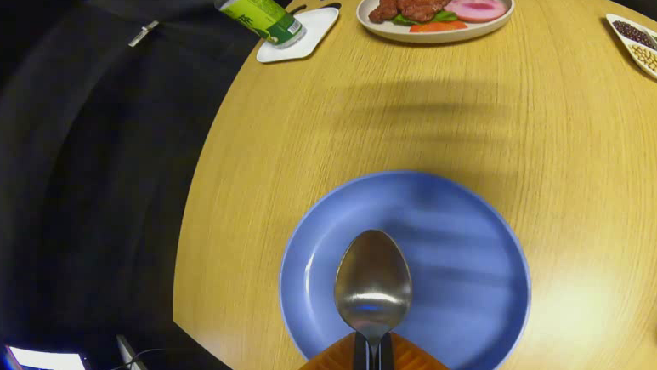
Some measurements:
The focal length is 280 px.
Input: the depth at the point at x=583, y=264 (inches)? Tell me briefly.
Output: The point at x=583, y=264 lies at roughly 5.2 inches from the camera.
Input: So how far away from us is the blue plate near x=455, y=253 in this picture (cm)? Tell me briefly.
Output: The range from the camera to the blue plate near x=455, y=253 is 18.8 centimetres.
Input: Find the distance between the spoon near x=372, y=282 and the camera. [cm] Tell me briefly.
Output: From the viewpoint of this photo, the spoon near x=372, y=282 is 12.4 centimetres away.
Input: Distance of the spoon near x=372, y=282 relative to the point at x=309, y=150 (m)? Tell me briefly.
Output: Straight-line distance, the point at x=309, y=150 to the spoon near x=372, y=282: 0.212 metres.
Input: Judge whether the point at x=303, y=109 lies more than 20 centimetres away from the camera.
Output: yes
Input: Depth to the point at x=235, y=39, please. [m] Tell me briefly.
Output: In camera coordinates, the point at x=235, y=39 has a depth of 0.723 metres.
